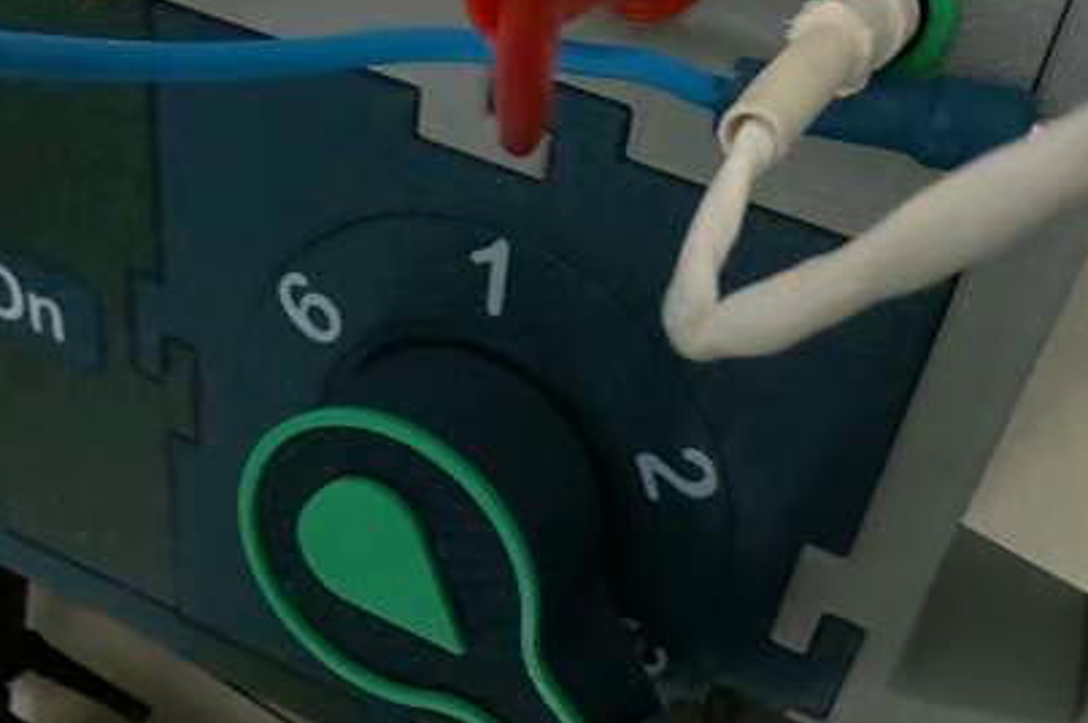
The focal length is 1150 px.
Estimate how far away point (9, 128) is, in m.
0.152
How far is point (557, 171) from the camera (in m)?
0.125
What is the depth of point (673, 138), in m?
0.119
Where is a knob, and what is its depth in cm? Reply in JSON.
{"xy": [398, 573], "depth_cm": 13.4}
